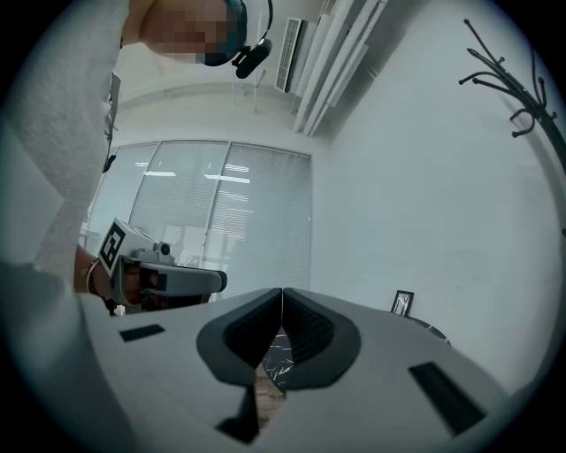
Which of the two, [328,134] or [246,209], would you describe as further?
[328,134]

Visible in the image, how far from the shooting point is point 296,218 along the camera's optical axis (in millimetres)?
1471

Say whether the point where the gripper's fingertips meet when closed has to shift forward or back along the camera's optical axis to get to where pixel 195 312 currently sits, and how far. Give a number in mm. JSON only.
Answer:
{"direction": "back", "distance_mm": 45}

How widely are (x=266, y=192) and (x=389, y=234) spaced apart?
123.2 centimetres

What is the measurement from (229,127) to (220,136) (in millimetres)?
202

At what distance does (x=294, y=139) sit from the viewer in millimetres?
1700

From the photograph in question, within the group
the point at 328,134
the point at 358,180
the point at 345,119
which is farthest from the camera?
the point at 328,134

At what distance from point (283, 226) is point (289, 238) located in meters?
0.15

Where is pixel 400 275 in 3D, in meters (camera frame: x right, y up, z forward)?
(0.715, -0.321, 0.638)

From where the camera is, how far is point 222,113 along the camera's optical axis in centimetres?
159.5

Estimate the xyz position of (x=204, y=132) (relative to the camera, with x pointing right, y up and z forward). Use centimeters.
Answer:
(-111.0, 128.0, 149.1)

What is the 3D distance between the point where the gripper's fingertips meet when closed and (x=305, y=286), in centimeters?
140.5

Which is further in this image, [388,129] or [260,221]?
[260,221]

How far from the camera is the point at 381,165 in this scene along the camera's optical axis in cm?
86.4

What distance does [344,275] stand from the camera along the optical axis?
3.952ft

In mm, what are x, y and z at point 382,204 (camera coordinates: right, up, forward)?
(731, 140, 856)

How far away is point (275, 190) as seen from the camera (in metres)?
1.50

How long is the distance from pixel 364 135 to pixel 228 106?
204.8 cm

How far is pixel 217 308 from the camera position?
71mm

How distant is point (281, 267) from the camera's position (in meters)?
1.34

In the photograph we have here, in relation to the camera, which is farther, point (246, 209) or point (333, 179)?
point (333, 179)

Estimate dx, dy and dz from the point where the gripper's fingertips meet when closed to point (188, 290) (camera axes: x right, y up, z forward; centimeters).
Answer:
(-9.2, -1.7, 0.6)

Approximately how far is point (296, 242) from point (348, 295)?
2.415 feet

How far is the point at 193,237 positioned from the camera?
1231 millimetres

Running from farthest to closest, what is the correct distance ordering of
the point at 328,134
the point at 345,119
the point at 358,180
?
the point at 328,134 > the point at 345,119 > the point at 358,180

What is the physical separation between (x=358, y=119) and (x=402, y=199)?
3.471ft

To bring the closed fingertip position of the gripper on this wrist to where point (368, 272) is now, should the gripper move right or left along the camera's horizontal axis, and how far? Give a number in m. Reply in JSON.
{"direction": "right", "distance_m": 0.668}
